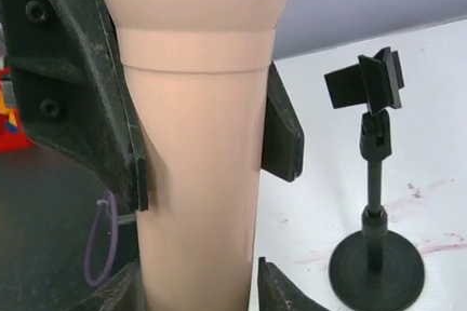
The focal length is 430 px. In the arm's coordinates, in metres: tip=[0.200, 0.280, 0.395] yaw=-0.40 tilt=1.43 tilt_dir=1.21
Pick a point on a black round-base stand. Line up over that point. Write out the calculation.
Black round-base stand: pixel (385, 293)
Going straight down, the gripper lands at: (201, 271)
Error right in the picture ≈ 0.097 m
Error up in the picture ≈ 0.116 m (measured parallel to the ground, though from here the point appears below the landing spot)
Picture right, in the arm's axes = (cos(yaw), sin(yaw)) = (cos(-0.40), sin(-0.40)) = (0.921, -0.389)
Picture up, in the arm's axes = (-sin(yaw), cos(yaw)) = (0.389, 0.921)
Move = error right * picture right + error up * picture up = 0.097 * (0.921, -0.389) + 0.116 * (0.389, 0.921) = (0.134, 0.069) m
Goal = tip + move = (0.200, 0.280) + (0.134, 0.069) = (0.334, 0.349) m
Length of the move = sqrt(0.134^2 + 0.069^2) = 0.151 m
Lined up already (within 0.02 m)? 0.151 >= 0.02, so no
